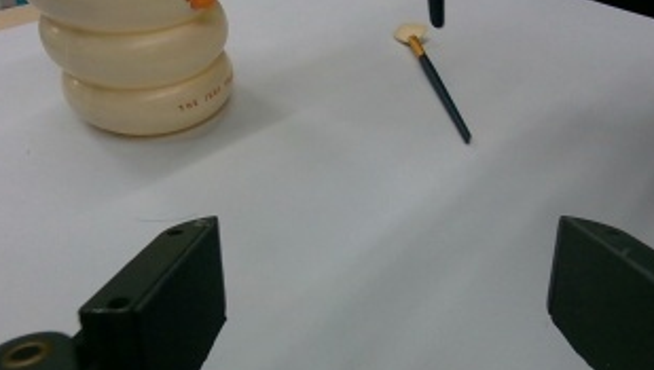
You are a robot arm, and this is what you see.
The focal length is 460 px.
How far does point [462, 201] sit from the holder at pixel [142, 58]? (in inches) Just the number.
7.4
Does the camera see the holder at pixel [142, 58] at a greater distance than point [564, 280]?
yep
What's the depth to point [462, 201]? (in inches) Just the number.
10.1
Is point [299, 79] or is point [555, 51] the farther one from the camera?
point [555, 51]
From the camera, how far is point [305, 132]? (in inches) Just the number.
11.7
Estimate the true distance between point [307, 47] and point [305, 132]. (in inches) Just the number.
4.6
